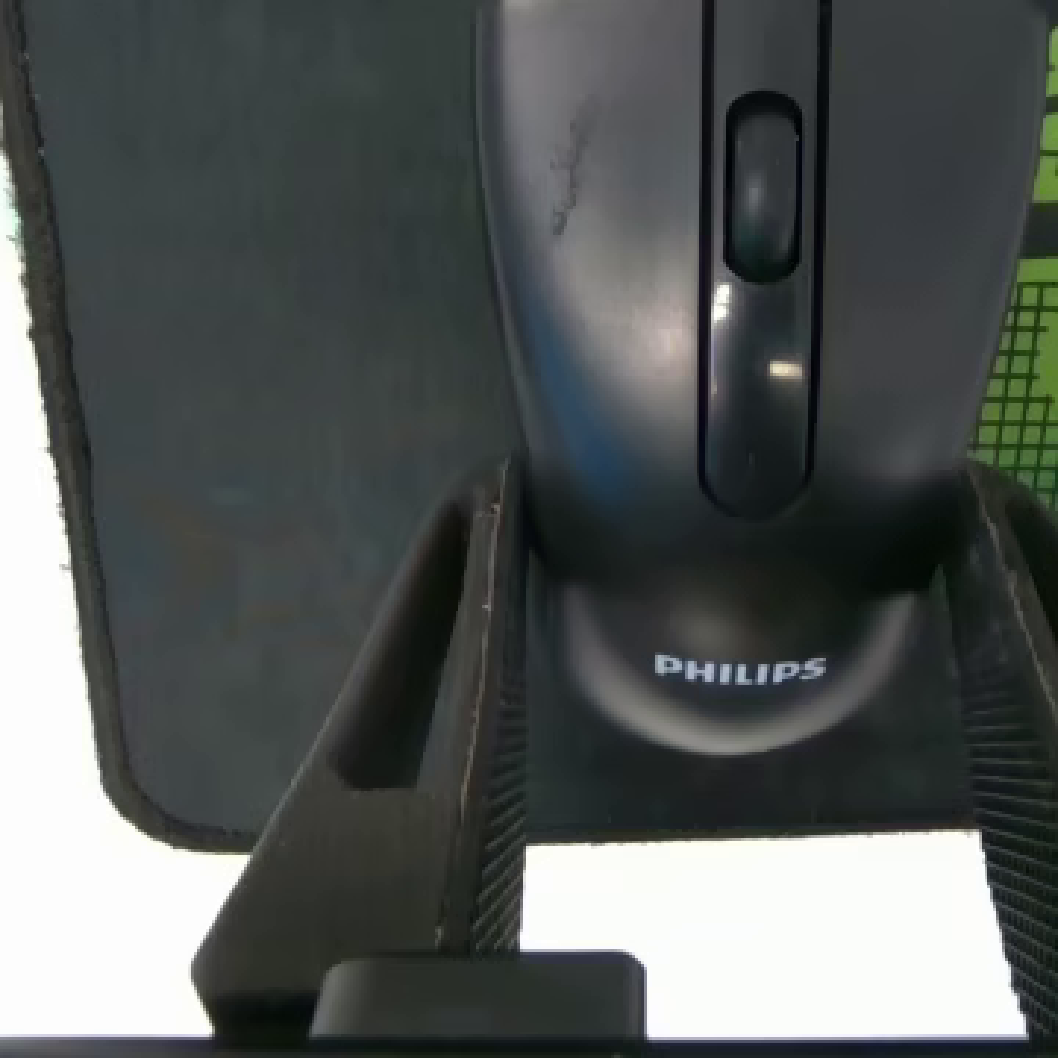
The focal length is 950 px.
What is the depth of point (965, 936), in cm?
18.3
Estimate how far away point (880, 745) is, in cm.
16.7
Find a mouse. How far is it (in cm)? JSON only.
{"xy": [759, 157], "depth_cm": 8.8}
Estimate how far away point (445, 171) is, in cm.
13.2
